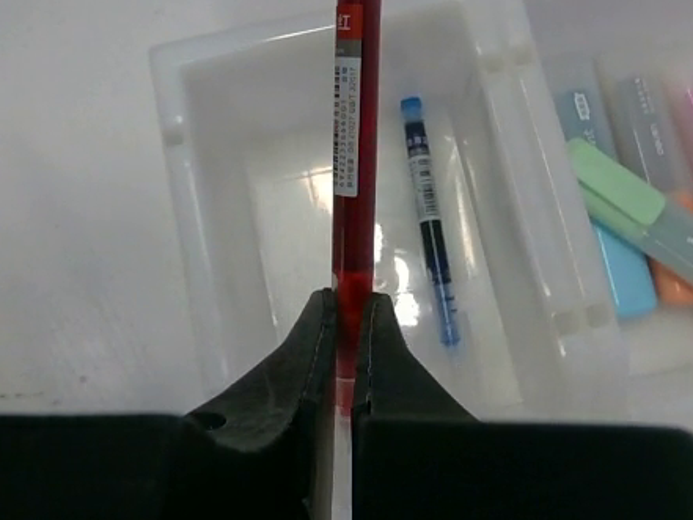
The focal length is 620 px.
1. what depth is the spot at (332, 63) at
22.7 cm.
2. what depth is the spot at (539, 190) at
19.3 cm.
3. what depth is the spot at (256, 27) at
20.9 cm.
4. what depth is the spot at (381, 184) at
27.6 cm.
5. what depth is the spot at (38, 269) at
28.7 cm.
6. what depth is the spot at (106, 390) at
27.7 cm.
